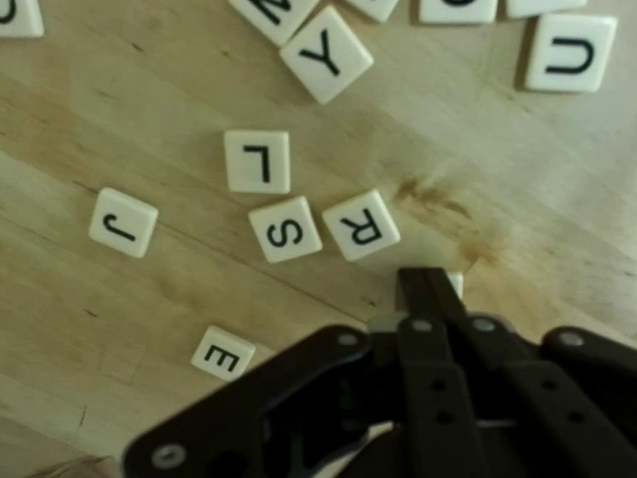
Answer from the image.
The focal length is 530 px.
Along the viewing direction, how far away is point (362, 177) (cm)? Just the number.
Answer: 16.0
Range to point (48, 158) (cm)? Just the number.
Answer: 16.8
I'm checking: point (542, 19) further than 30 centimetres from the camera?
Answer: nope
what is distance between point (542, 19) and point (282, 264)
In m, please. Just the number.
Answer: 0.102
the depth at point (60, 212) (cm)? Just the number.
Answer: 17.6
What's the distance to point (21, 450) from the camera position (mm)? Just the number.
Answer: 230
